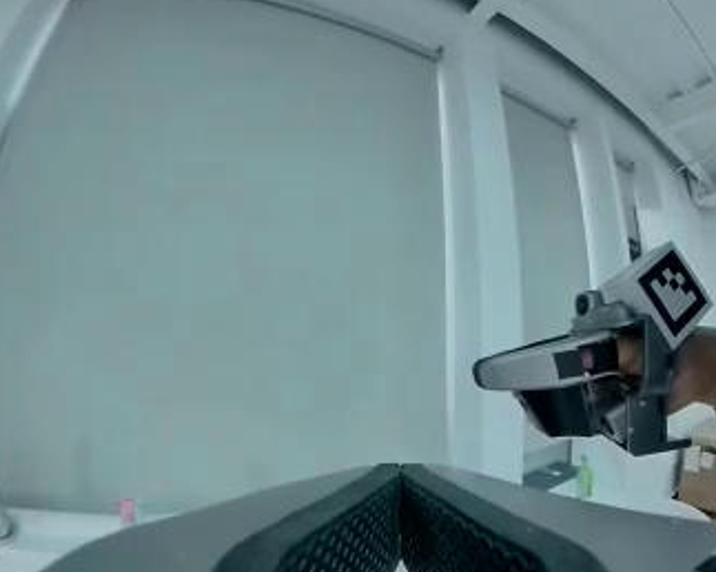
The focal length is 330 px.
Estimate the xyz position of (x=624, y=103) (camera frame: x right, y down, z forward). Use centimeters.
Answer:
(161.8, -117.6, 158.1)

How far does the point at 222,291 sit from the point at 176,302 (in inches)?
5.24

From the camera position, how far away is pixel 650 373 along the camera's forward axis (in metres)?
0.186

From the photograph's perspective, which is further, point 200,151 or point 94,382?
point 200,151

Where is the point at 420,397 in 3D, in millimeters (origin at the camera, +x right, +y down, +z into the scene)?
(214, 392, 1114)

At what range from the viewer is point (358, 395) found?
103.3 centimetres

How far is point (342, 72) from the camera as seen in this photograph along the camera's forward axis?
1.195 metres

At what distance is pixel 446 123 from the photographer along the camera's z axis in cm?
130.1

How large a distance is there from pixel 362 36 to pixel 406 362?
1.347 meters

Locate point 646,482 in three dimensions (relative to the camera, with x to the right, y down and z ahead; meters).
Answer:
(1.660, 1.138, 1.352)

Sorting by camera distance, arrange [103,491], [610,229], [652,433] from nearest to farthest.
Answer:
1. [652,433]
2. [103,491]
3. [610,229]

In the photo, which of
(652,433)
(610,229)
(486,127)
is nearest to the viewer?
(652,433)

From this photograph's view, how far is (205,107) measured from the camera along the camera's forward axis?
983 millimetres

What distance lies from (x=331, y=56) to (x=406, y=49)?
390 mm

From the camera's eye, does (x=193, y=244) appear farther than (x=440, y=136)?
No

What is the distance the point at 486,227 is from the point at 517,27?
4.091ft

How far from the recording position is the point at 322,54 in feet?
3.853

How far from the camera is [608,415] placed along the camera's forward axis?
212 millimetres

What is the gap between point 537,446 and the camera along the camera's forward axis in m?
1.455

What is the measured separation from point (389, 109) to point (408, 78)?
0.224 m

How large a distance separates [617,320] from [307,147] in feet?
3.549

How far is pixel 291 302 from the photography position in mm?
1007

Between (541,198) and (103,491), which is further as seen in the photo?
(541,198)
